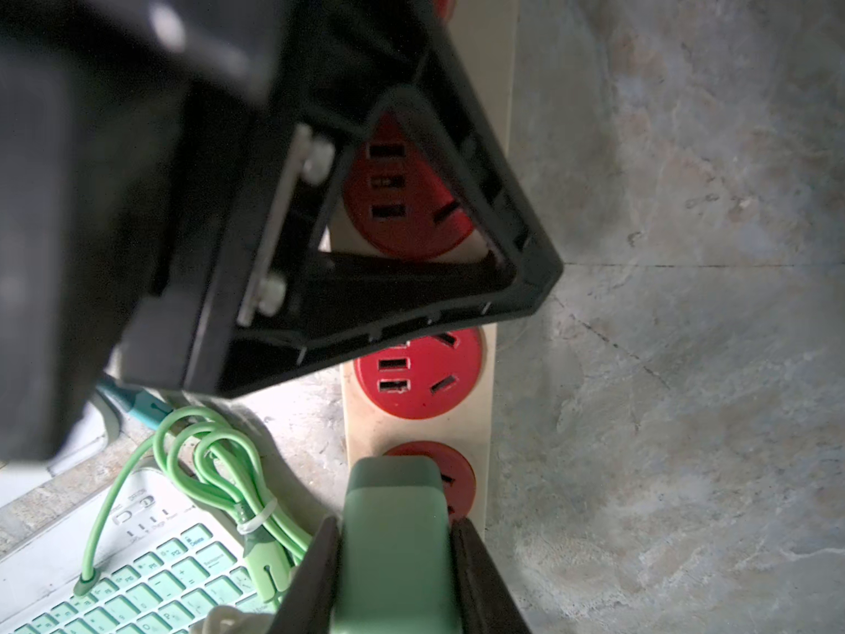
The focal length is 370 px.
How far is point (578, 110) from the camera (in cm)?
11.4
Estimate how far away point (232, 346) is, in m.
0.059
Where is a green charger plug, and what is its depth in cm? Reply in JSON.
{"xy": [396, 614], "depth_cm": 7.0}
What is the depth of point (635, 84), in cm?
11.1
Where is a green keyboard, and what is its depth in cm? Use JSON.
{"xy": [126, 624], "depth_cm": 19.7}
